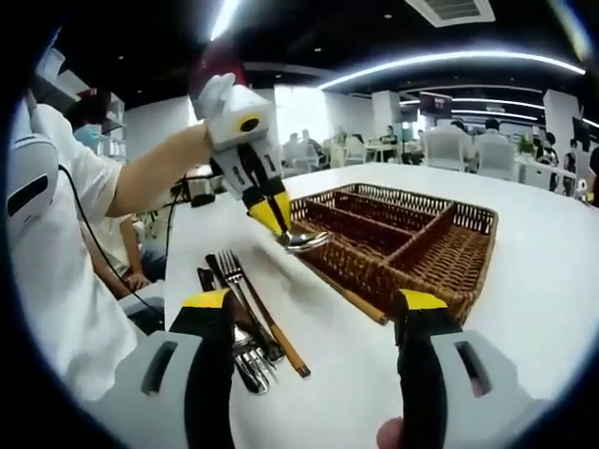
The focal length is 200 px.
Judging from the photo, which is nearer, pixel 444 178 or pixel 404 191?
pixel 404 191

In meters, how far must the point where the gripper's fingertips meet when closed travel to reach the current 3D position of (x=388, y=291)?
0.076

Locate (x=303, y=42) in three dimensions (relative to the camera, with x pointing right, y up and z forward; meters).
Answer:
(-0.121, 2.910, 2.542)

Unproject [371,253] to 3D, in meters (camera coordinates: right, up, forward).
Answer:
(0.086, -0.063, 0.268)

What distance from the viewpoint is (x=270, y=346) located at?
0.145 meters

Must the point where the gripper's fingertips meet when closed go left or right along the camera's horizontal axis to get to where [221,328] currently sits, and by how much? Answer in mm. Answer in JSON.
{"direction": "left", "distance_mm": 51}

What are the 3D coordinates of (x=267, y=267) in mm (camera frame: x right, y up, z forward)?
(-62, -84, 273)

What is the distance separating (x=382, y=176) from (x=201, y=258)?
760mm

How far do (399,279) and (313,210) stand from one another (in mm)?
258

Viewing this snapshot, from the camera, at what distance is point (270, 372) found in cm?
11.9

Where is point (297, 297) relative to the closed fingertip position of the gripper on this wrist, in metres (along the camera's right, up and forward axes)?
(-0.027, -0.046, 0.083)

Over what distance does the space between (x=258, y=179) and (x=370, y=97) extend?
623.4cm

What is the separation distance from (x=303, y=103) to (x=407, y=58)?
2643 millimetres

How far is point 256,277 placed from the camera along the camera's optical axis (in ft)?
0.830

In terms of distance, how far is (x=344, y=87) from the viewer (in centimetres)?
450.5

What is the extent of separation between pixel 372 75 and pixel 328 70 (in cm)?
112.8

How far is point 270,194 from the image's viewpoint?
236 mm

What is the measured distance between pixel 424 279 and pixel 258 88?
4.636 m

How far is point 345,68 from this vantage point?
3608 millimetres

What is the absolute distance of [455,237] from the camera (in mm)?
266

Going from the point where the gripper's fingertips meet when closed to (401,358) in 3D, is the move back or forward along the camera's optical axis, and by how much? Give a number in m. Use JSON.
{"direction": "back", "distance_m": 0.065}

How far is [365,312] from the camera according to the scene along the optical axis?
17.8 centimetres

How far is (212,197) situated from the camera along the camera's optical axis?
670 mm

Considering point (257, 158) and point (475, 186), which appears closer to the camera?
point (257, 158)

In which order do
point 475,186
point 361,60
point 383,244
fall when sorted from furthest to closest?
1. point 361,60
2. point 475,186
3. point 383,244

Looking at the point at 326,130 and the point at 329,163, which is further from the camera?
the point at 326,130

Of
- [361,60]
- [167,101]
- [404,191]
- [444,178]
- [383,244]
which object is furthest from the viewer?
[361,60]
